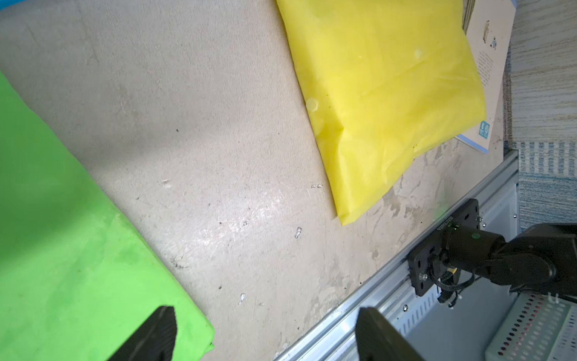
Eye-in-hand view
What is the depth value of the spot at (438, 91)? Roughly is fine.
Approx. 0.32 meters.

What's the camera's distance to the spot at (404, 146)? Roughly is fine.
Approx. 0.29 meters.

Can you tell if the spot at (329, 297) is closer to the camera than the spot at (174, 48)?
No.

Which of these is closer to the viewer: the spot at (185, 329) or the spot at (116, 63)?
The spot at (116, 63).

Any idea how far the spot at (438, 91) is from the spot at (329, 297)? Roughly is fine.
Approx. 0.27 meters.

